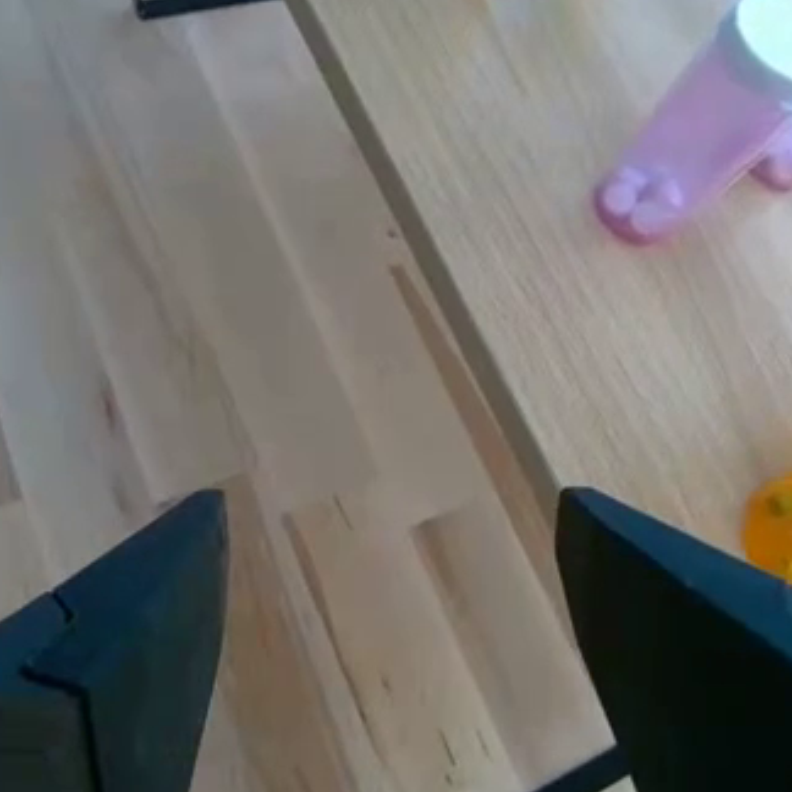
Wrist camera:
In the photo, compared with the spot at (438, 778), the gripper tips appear higher.
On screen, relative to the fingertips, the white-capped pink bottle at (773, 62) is higher.
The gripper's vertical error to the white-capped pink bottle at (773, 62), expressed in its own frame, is 2.4 in up.
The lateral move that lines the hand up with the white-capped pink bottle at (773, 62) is 3.0 in right.
